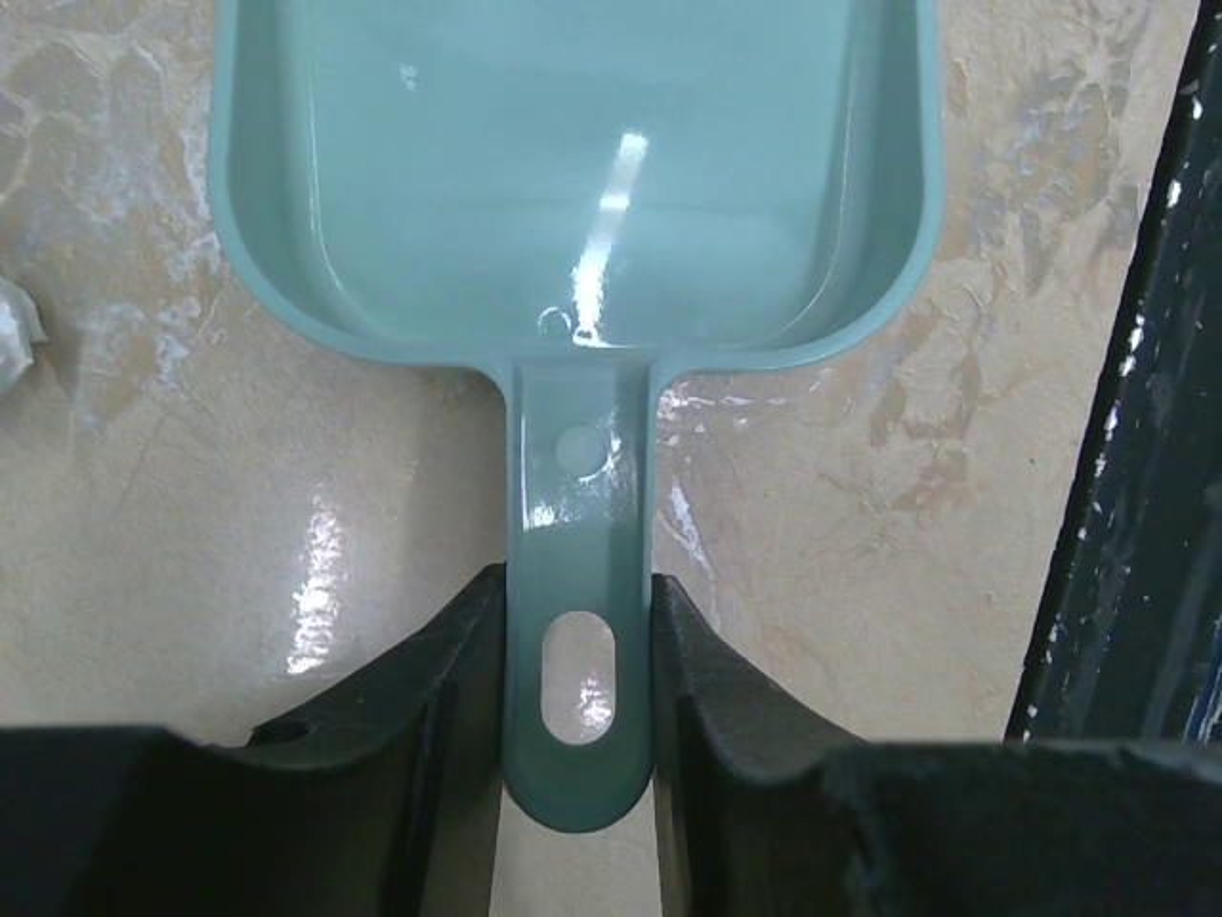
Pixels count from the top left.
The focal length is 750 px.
(1) What translation vector, in millimetres, points from the camera to the mint-green dustpan? Axes: x right, y down, z forward.
Solution: [-9, -56, 160]
(2) I need the 3D location of the dustpan handle in the camera's coordinate frame (x right, y down, z forward). What is it in millimetres?
Solution: [-7, -8, 127]
